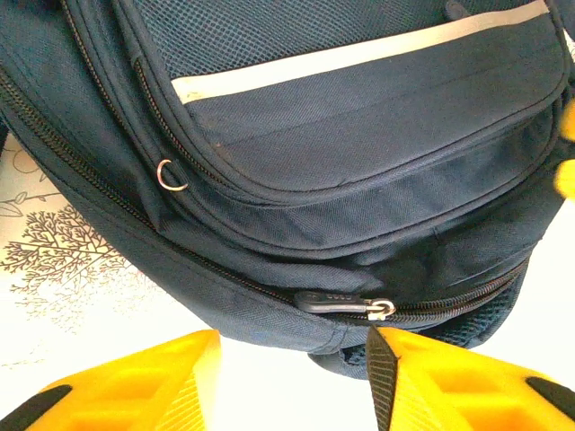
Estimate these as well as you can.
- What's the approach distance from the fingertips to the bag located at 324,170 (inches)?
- 2.6 inches
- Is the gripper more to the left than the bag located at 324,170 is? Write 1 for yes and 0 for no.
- 1
